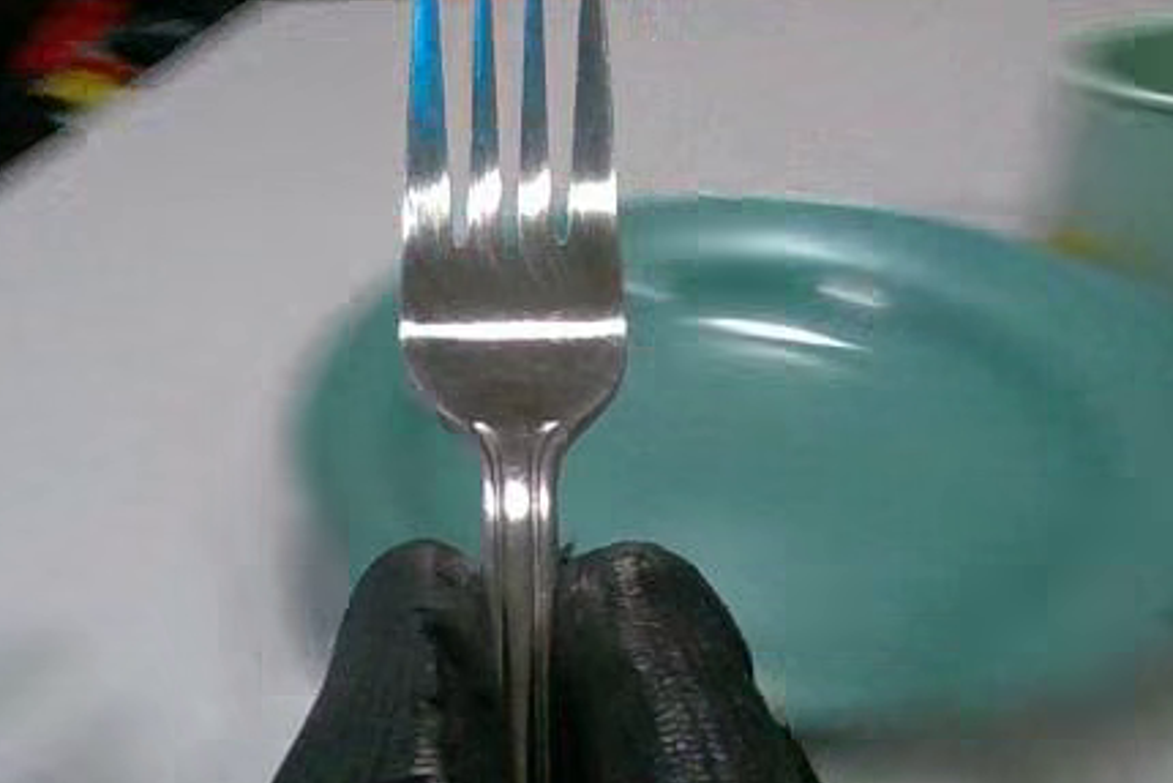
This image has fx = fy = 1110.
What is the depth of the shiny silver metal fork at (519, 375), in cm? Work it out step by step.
Physical size ≈ 2.1 cm
Endpoints: (413, 375), (620, 375)
Size in pixels = 620 − 413 = 207 px
Depth = focal length × physical size / size in pixels = 1110 × 2.1 / 207 = 11.3 cm
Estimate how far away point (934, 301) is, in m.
0.309
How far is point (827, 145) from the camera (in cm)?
45.6
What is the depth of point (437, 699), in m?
0.070
